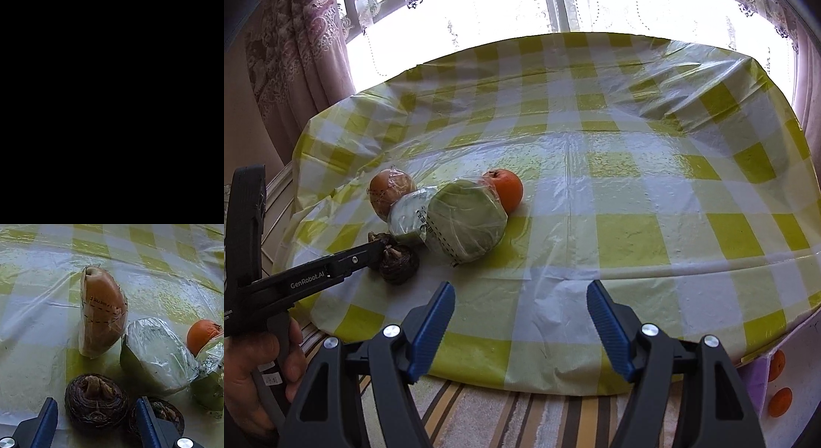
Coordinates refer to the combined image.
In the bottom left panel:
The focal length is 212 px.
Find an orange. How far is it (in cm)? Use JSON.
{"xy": [202, 334], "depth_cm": 18.5}
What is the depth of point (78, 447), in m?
0.121
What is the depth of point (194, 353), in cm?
19.4
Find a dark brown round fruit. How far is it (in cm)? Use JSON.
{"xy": [95, 403], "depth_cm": 12.0}
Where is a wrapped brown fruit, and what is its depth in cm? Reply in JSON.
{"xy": [102, 316], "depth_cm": 12.6}
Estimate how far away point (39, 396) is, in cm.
13.4
